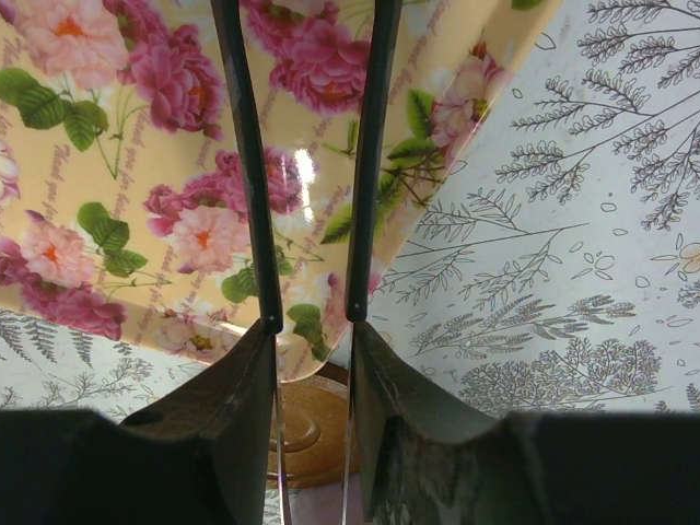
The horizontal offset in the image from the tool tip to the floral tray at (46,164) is 98 mm left.
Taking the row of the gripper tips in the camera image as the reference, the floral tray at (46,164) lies above it.
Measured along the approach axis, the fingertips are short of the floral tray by 58 mm.
